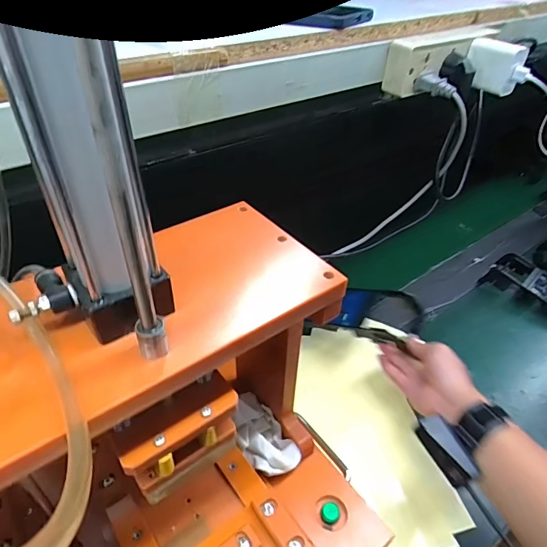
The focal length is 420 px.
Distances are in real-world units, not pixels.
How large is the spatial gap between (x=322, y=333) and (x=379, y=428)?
168mm

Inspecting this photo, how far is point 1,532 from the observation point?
1.067ft

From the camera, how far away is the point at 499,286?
0.805 meters

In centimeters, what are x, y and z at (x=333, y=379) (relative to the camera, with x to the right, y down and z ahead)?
(10.0, 17.6, 69.6)

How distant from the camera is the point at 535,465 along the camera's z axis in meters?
0.405

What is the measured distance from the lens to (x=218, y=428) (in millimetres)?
271

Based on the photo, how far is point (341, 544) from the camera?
369 mm

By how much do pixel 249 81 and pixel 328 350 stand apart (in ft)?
1.510

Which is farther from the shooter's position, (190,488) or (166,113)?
(190,488)

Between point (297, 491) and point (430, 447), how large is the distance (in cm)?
15.4

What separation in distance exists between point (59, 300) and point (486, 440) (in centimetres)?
42.5

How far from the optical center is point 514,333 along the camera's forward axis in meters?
0.713

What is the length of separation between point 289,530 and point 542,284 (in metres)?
0.705

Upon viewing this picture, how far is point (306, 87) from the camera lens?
1.358ft

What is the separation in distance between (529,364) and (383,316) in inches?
9.35

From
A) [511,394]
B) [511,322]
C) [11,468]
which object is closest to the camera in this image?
[11,468]

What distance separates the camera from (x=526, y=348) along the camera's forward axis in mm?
691

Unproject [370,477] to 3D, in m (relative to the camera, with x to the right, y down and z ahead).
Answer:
(0.152, 0.320, 0.658)

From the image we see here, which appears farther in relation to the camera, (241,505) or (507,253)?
(507,253)

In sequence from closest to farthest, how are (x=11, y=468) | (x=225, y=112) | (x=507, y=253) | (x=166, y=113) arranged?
(x=11, y=468) < (x=166, y=113) < (x=225, y=112) < (x=507, y=253)

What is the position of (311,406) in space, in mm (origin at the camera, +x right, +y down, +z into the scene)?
(65, 228, 717)

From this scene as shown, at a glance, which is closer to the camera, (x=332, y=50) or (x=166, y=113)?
(x=166, y=113)

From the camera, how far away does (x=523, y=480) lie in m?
0.403
